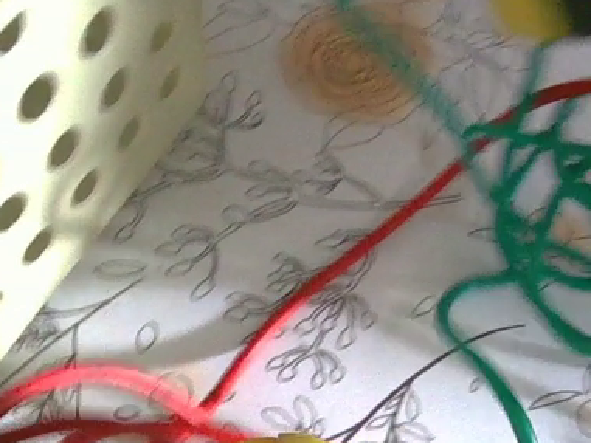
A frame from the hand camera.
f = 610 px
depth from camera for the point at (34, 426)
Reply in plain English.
It's 121 mm away.
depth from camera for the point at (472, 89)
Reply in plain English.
It's 159 mm away.
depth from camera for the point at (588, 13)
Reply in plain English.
It's 82 mm away.
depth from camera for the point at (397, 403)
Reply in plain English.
It's 127 mm away.
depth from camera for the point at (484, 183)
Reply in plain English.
It's 148 mm away.
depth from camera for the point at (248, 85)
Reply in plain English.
It's 157 mm away.
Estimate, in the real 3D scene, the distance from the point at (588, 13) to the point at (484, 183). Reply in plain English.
I'd say 69 mm.
